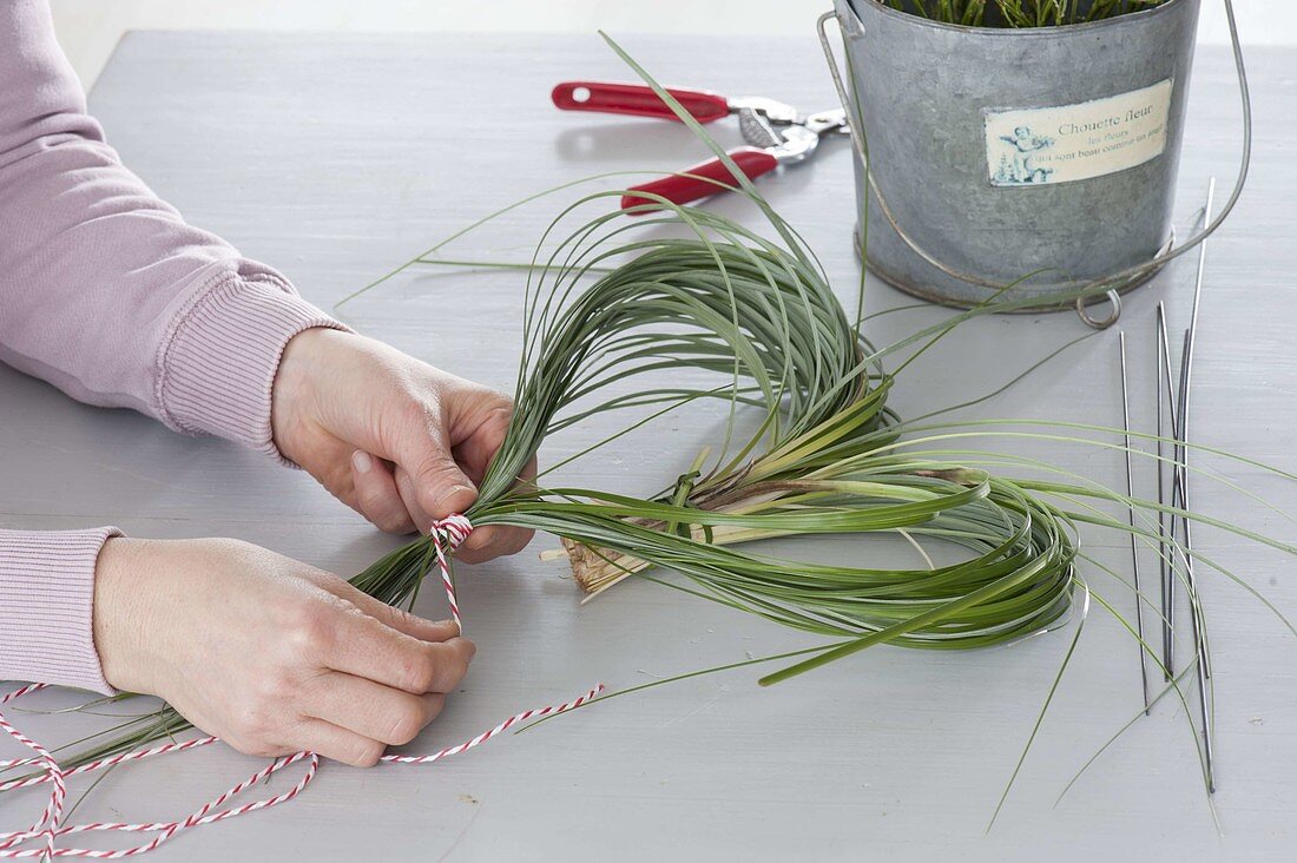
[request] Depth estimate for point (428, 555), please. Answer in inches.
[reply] roughly 38.3 inches
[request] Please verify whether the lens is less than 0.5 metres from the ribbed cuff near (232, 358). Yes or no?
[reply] no
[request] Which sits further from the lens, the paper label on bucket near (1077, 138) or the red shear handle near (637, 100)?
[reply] the red shear handle
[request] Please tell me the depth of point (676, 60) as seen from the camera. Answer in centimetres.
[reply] roughly 138.8 centimetres
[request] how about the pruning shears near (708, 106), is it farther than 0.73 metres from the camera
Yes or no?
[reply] yes
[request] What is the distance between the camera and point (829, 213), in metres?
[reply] roughly 1.223 metres
